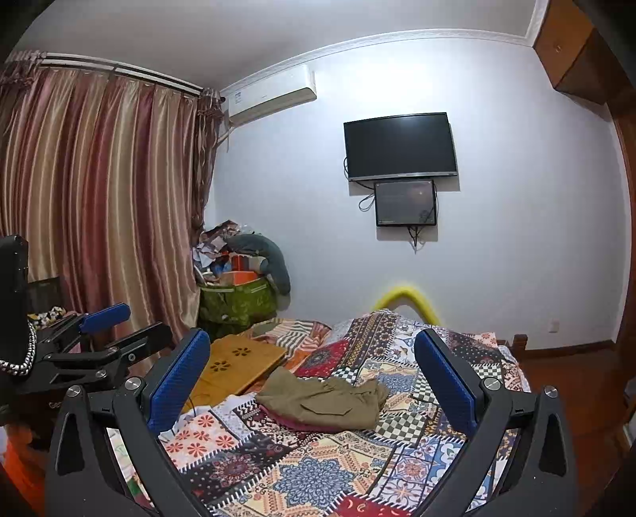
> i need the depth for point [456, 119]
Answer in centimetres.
122.3 centimetres
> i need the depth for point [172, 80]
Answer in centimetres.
150.3 centimetres
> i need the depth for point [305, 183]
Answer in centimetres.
179.5 centimetres
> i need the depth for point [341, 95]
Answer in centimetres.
154.4 centimetres
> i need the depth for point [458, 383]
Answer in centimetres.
7.6 centimetres
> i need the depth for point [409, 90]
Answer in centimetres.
131.8 centimetres
